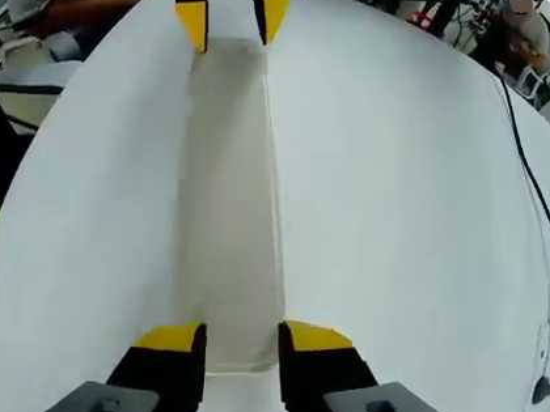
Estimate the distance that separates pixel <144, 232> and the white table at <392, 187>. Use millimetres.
183 mm.
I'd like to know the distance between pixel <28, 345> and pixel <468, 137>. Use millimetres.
449 mm.
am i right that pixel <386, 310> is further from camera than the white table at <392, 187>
No.
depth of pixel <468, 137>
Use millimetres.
257 mm.
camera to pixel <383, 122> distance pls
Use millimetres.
231 mm.
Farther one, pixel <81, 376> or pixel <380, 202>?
Pixel <380, 202>.
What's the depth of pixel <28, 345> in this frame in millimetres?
110 mm.
